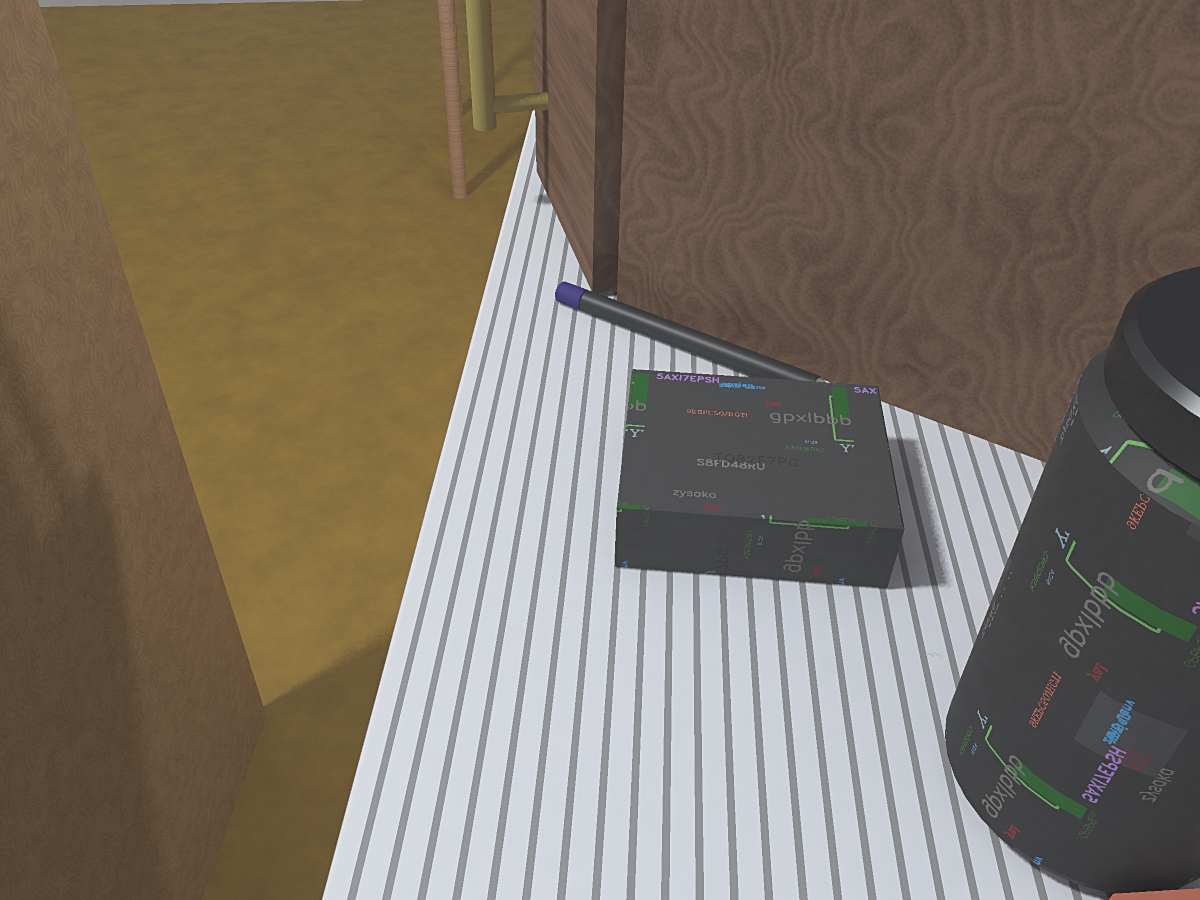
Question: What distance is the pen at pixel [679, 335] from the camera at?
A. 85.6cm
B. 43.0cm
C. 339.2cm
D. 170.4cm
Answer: B.

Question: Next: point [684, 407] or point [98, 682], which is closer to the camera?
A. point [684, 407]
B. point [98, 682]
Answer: A.

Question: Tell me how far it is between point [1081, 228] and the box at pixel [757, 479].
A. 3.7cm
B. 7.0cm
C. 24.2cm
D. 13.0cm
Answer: D.

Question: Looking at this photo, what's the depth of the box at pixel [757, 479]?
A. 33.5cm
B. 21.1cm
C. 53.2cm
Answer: A.

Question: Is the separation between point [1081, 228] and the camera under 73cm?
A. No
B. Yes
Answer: B.

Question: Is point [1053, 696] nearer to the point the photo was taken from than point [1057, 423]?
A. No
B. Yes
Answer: B.

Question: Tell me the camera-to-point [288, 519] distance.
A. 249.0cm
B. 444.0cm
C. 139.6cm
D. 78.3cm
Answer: C.

